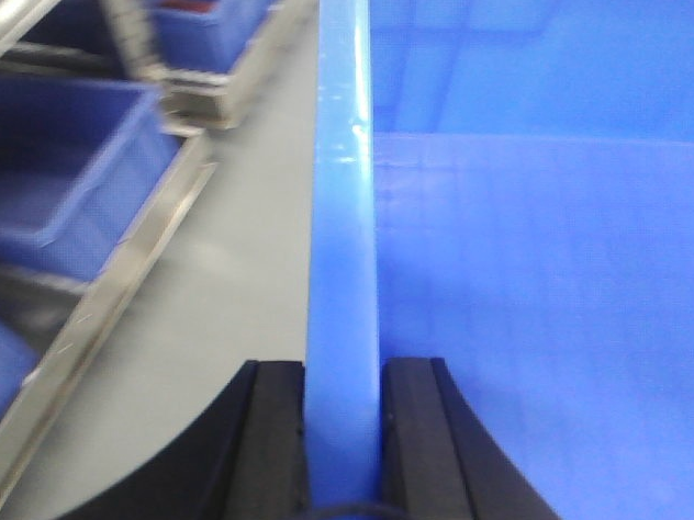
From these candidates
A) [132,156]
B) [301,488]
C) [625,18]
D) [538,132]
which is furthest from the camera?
[132,156]

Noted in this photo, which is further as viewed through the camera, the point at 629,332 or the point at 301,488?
the point at 629,332

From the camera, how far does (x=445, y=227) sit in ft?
1.030

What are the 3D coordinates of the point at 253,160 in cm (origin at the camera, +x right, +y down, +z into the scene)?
(-25.3, -26.8, 145.4)

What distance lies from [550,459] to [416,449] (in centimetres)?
20.6

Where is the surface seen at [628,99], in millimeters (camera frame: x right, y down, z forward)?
(161, -93, 316)

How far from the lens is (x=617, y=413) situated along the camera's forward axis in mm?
274

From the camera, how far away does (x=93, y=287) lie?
104.0 cm

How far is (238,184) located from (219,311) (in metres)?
0.359

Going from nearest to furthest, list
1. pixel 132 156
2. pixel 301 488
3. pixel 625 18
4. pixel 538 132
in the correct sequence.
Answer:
pixel 301 488
pixel 625 18
pixel 538 132
pixel 132 156

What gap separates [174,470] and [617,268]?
28.9 centimetres

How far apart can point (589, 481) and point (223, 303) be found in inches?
41.58

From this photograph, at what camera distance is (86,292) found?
1031 mm

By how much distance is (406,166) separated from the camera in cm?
32.9

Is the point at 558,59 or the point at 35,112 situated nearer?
the point at 558,59

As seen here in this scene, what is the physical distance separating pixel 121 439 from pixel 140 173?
53.0 centimetres

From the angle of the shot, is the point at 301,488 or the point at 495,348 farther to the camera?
the point at 495,348

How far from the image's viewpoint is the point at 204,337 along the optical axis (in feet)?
3.921

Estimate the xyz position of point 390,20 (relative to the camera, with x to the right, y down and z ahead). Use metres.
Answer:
(0.021, -0.116, 0.261)

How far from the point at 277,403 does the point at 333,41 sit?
0.123 meters

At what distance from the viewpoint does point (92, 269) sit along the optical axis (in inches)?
40.64

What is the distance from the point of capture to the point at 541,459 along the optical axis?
0.865ft

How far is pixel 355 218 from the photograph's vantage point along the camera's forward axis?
131 mm
